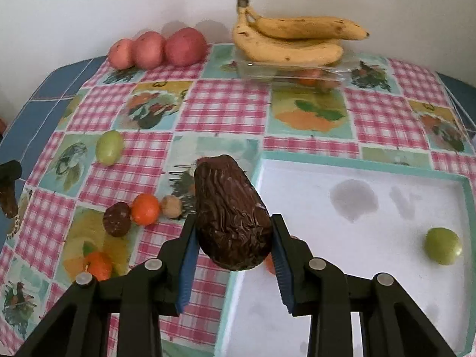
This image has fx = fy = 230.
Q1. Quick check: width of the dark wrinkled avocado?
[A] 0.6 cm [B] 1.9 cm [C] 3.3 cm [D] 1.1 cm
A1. [C] 3.3 cm

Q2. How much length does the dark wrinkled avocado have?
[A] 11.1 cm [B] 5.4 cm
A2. [B] 5.4 cm

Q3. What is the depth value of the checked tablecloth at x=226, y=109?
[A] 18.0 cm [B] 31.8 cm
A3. [B] 31.8 cm

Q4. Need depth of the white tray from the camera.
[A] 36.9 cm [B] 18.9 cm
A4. [B] 18.9 cm

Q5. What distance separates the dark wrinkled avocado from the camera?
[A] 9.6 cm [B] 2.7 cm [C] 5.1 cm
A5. [A] 9.6 cm

